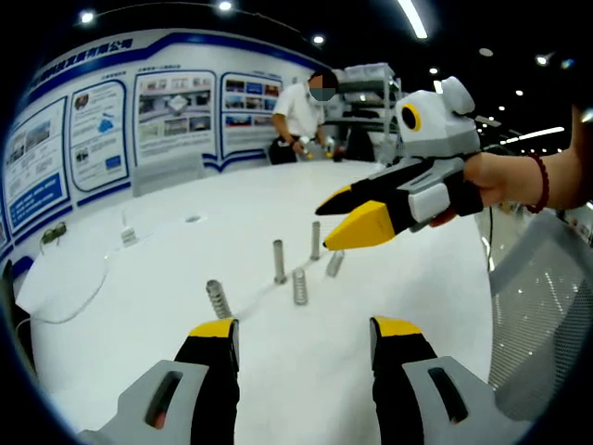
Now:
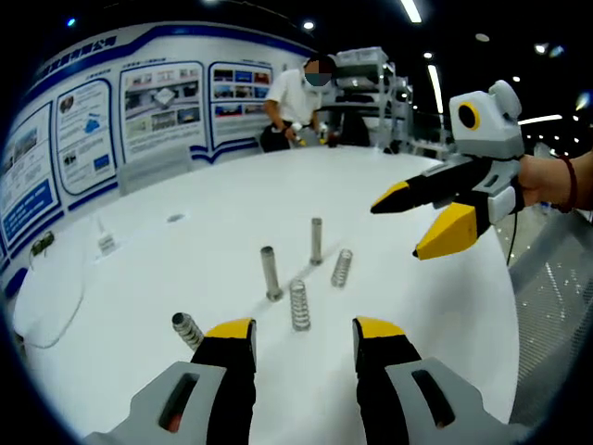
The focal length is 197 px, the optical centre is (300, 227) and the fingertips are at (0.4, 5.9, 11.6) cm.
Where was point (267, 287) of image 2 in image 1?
[275, 273]
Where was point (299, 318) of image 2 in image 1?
[300, 297]
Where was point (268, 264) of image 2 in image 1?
[278, 254]
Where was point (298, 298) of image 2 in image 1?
[300, 284]
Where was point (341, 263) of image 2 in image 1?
[335, 260]
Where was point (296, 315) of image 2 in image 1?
[298, 295]
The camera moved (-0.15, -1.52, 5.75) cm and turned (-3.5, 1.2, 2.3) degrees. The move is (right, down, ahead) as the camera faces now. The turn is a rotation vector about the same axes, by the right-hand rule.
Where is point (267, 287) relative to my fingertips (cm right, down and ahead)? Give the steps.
Same point in image 1: (275, 273)
Lens distortion: too large to triangulate
Depth by eye ≈ 18.2 cm
Right of the camera ≈ -3.2 cm
Down from the camera ≈ 5.8 cm
From the fingertips = (right, down, depth) − fingertips = (-3.2, 5.8, 18.2) − (0.4, 5.9, 11.6) = (-3.6, -0.1, 6.6) cm
Would the fingertips close on that exact spot? no
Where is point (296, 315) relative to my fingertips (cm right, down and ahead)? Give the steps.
Same point in image 1: (298, 295)
Lens distortion: too large to triangulate
Depth by eye ≈ 16.1 cm
Right of the camera ≈ -0.3 cm
Down from the camera ≈ 7.8 cm
From the fingertips = (right, down, depth) − fingertips = (-0.3, 7.8, 16.1) − (0.4, 5.9, 11.6) = (-0.7, 1.9, 4.5) cm
Would the fingertips close on that exact spot? no
